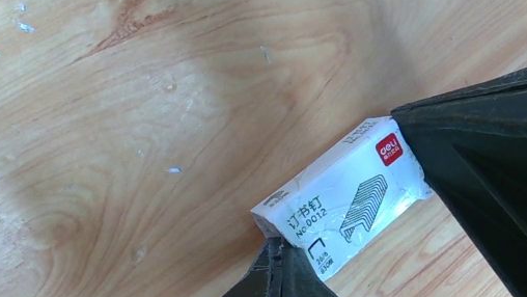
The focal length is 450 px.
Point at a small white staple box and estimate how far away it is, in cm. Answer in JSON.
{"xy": [345, 201], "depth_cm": 14.1}
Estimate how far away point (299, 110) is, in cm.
14.9
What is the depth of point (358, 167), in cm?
14.2
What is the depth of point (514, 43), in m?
0.187
